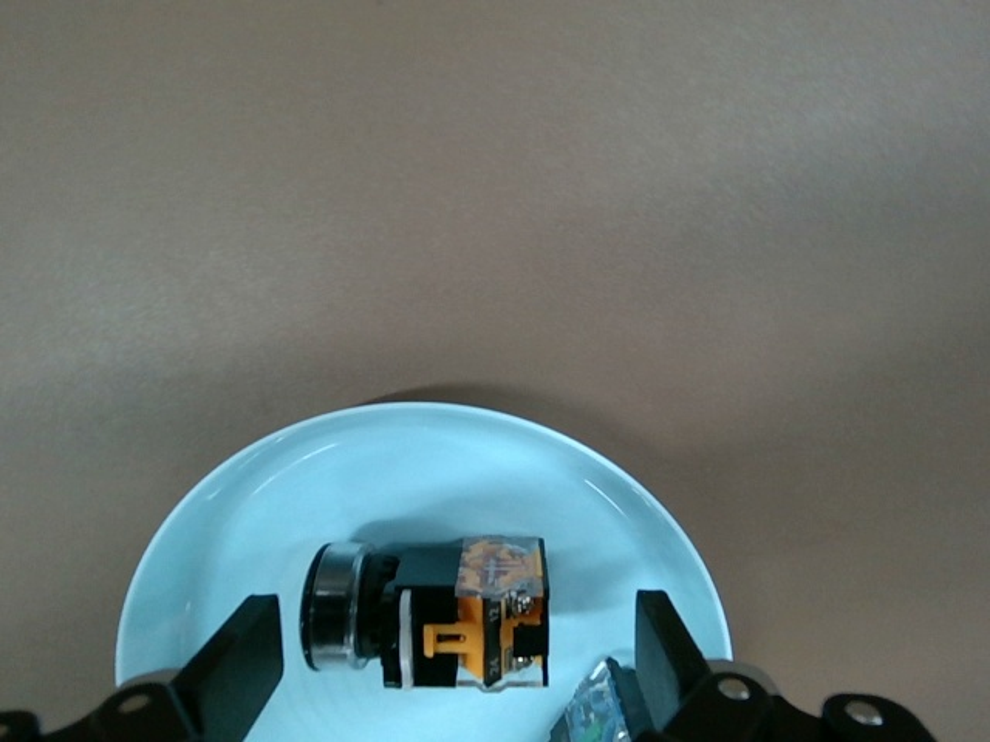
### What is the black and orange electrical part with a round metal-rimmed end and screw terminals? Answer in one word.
Switch

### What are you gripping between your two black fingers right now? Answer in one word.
Nothing

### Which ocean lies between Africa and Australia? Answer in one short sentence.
The Indian Ocean lies between Africa and Australia.

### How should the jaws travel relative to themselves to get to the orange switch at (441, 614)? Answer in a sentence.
Go 0.5 centimetres to the left, 0.1 centimetres down and 0.5 centimetres back.

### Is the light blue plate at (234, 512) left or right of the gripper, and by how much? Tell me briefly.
Should be 7.3 centimetres to the left.

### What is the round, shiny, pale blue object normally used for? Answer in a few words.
Serving or holding food

